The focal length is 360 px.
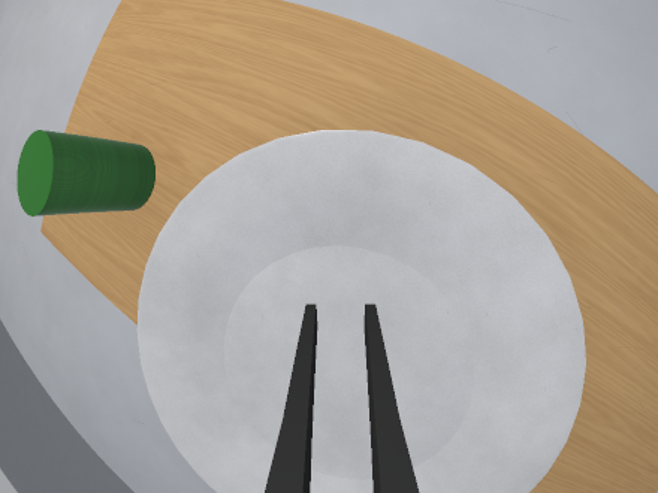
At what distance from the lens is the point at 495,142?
0.146 m

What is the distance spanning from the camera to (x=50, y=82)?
0.227 meters

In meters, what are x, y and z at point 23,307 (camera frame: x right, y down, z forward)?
(-0.303, 0.053, 0.264)

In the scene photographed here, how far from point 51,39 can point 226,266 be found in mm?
293

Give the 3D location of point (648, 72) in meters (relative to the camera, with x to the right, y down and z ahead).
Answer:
(0.159, -0.093, 0.117)

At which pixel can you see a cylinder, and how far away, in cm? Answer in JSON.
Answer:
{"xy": [82, 175], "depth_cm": 14.5}

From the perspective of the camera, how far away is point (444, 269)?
15.1 centimetres

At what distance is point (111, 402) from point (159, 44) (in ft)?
0.868

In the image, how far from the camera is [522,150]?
0.142 meters

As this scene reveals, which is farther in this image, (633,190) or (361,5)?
(361,5)

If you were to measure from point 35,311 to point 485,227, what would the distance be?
36.4 cm

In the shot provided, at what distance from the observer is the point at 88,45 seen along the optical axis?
0.690 feet

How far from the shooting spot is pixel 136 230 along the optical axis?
0.205 m

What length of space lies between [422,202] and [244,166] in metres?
0.079

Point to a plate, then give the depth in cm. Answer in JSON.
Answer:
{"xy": [438, 311], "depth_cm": 15.6}

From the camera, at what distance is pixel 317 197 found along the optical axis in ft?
0.519

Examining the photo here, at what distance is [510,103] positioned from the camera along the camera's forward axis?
14.2cm

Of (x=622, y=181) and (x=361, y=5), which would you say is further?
(x=361, y=5)
